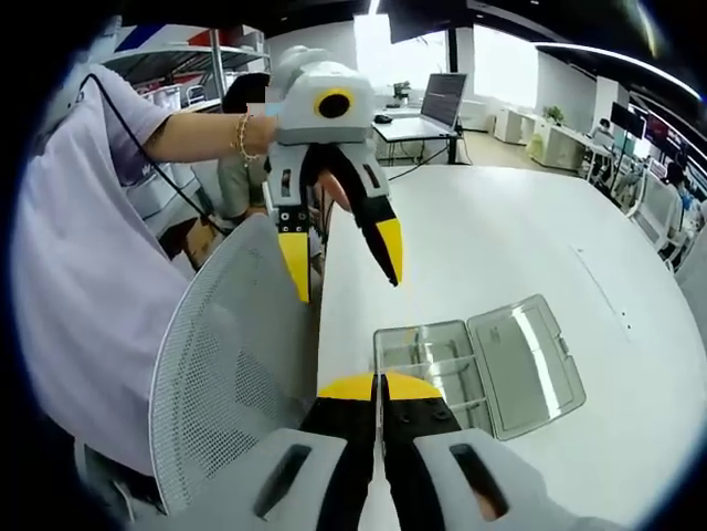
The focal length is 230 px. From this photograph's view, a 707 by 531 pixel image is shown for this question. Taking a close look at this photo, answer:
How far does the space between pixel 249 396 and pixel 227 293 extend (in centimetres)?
12.9

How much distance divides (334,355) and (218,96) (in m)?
2.212

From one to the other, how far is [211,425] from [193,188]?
170.9 centimetres

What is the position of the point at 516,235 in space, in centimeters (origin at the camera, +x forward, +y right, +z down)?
(45.7, 33.5, -7.8)

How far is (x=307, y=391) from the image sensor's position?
0.290 meters

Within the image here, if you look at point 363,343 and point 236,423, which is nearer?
point 236,423

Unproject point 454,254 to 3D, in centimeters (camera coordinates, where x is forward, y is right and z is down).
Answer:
(42.3, 15.9, -2.7)

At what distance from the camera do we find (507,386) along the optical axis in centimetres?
20.5

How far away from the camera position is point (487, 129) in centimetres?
375.7

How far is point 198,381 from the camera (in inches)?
6.73

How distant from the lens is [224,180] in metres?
0.737

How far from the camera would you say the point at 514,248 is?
427mm

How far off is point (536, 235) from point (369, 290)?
0.423 meters

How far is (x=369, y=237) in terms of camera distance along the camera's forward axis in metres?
0.183

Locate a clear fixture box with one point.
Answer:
[442, 371]

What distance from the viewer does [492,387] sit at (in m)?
0.210

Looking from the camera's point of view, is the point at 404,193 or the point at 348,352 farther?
the point at 404,193

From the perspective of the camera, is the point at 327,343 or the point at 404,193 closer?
the point at 327,343
